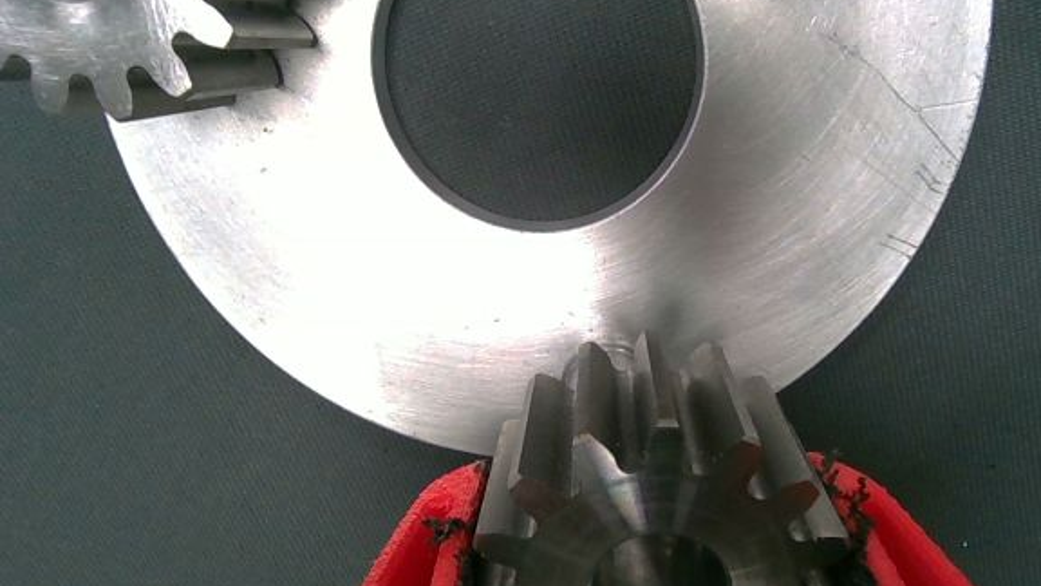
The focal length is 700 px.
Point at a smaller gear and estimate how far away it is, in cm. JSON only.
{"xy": [660, 530], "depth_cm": 7.5}
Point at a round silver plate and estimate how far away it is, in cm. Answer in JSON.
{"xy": [416, 310], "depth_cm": 11.8}
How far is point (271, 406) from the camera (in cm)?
13.1
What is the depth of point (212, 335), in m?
0.126
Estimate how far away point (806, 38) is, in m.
0.104
